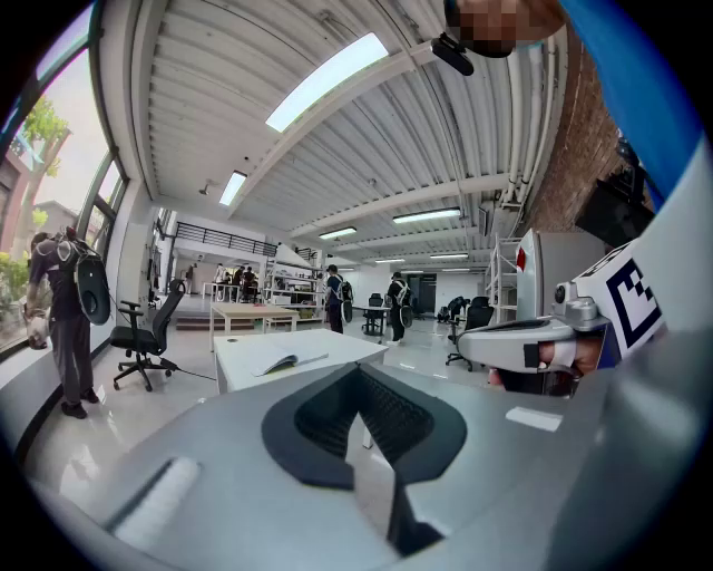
So how far away from us is the spot at 487,311 in this picture?
Answer:
around 226 centimeters
Range to the table located at 333,348?
Answer:
around 87 centimeters
Tell me the distance between the spot at 389,207 and the table located at 333,348.
Answer:
around 275 centimeters
How far from the camera would you say the spot at 486,231 is?
Answer:
around 308 centimeters
Depth of the spot at 271,158 from the viewer?
Answer:
around 173 centimeters
Range to the spot at 418,147?
Answer:
around 165 centimeters
